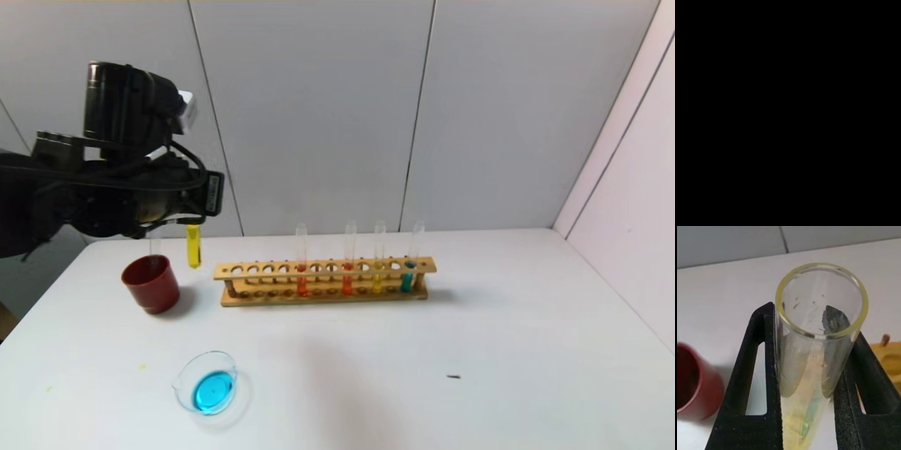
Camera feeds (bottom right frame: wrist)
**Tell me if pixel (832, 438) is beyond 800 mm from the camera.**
No.

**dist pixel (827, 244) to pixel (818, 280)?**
~387 mm.

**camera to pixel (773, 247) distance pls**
~463 mm.

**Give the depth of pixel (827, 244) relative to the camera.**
~467 mm.

